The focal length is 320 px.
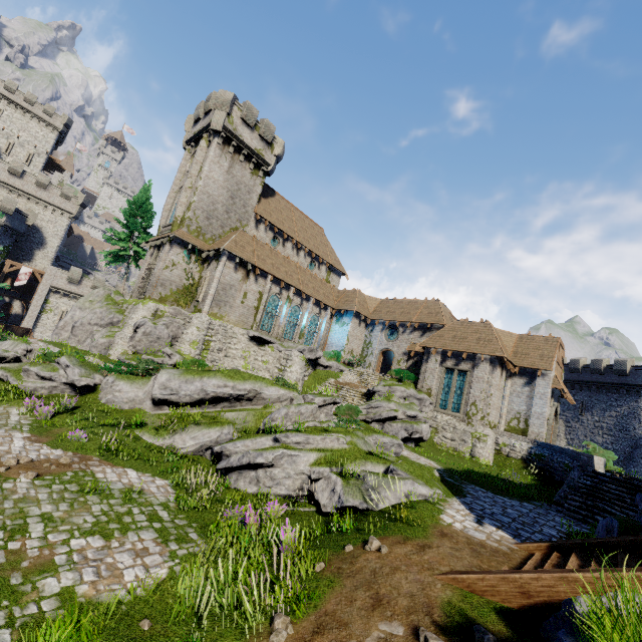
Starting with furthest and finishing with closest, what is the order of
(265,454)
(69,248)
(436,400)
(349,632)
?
1. (69,248)
2. (436,400)
3. (265,454)
4. (349,632)

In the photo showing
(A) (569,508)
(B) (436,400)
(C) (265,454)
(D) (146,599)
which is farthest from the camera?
(B) (436,400)

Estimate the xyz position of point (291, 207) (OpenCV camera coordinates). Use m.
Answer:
(-3.62, -13.91, 39.22)

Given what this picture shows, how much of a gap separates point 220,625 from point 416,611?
3.39m

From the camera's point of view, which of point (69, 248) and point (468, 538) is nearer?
point (468, 538)

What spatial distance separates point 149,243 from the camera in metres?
30.2

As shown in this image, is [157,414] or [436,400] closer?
[157,414]

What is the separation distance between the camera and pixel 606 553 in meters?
6.80

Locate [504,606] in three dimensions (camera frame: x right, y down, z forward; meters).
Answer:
(3.05, 4.76, 5.35)

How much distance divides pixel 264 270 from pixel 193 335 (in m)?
8.87

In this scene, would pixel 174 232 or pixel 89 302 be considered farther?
pixel 89 302

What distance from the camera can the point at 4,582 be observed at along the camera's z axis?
5.38m

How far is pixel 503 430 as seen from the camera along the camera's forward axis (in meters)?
24.2

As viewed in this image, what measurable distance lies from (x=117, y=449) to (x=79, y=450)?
116 cm

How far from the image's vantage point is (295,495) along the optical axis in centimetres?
1138

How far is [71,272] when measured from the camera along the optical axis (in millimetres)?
45125

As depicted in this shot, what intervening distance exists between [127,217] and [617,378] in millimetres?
57420

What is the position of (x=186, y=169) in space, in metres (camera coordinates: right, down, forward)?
(-13.06, -14.71, 31.06)

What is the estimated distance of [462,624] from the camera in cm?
510

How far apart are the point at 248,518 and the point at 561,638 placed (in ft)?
24.1

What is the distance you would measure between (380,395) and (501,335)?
12679 mm

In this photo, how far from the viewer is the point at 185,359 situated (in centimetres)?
2364

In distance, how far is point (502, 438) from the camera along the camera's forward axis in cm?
2373
